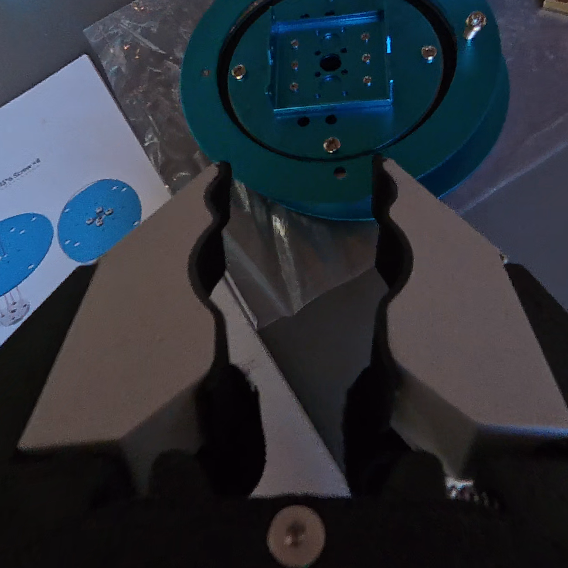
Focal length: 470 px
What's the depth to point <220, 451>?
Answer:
About 162 mm.
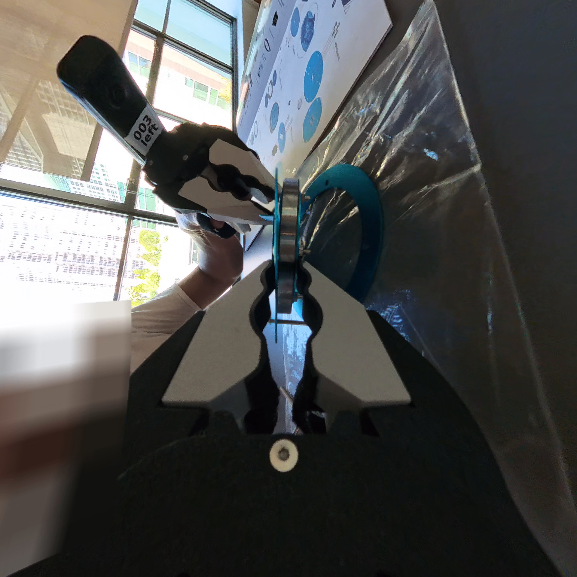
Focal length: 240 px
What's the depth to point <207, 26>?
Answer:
About 3190 mm.
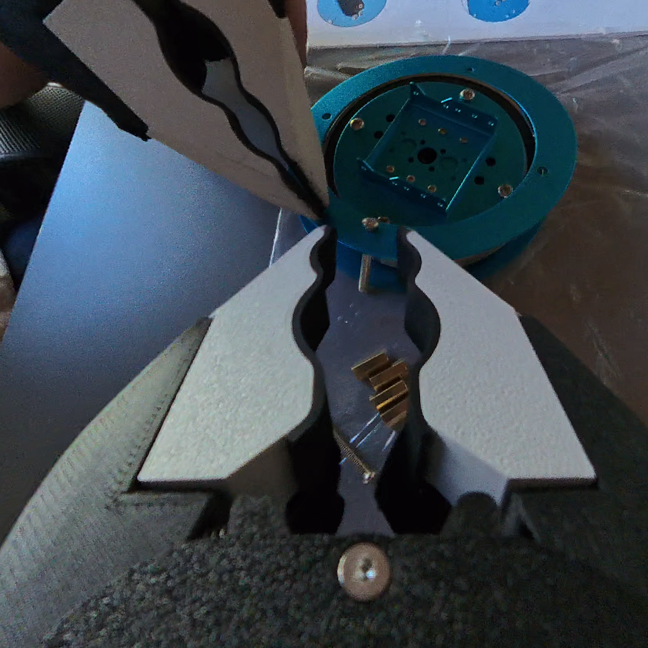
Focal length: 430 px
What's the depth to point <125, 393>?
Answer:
About 83 mm.
